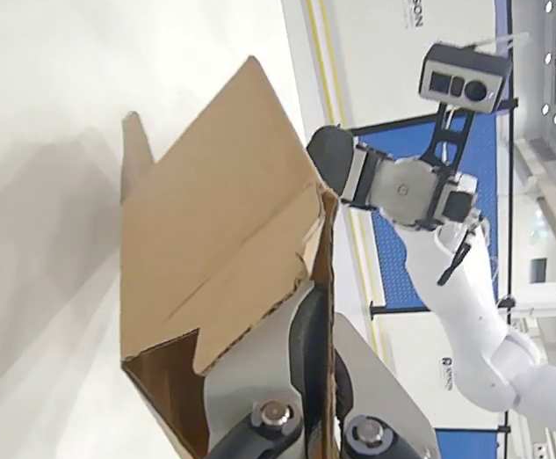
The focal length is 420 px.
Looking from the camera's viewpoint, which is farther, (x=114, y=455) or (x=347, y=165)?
(x=347, y=165)

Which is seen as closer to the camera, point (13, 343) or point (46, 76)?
point (13, 343)

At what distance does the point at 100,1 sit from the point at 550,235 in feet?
23.356

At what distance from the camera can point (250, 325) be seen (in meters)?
0.110

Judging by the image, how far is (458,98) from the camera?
35.7 centimetres

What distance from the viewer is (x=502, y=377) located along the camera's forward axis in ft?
1.628

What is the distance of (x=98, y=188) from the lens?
0.276m

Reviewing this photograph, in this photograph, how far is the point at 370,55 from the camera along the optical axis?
2.914 metres

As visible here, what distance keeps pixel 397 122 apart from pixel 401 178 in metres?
2.810

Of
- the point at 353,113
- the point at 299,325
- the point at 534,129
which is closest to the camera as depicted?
the point at 299,325

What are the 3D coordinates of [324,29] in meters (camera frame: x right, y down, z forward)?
(0.307, -1.263, 2.964)

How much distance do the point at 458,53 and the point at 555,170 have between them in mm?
7520

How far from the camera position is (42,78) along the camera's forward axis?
0.251 meters

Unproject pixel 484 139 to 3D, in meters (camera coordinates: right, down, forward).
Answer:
(1.348, -0.597, 2.780)

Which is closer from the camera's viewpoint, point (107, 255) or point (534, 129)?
point (107, 255)

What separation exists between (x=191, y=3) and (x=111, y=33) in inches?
4.70

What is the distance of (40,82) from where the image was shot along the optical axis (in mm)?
249

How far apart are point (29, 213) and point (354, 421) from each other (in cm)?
20.9

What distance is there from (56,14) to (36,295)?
0.156m

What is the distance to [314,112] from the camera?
2.789 metres

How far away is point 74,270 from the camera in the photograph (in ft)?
0.812

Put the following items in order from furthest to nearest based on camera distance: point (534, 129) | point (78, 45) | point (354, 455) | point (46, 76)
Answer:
point (534, 129)
point (78, 45)
point (46, 76)
point (354, 455)

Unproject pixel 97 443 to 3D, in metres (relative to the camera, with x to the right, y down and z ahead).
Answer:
(-0.108, 0.125, 0.239)
